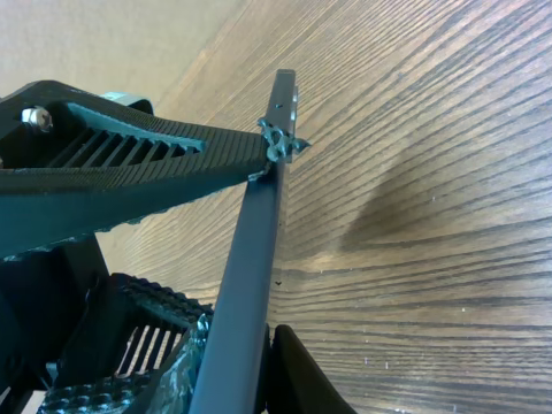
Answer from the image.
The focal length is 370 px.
Between the point at 107,299 and the point at 445,183, the one more in the foreground is the point at 107,299.
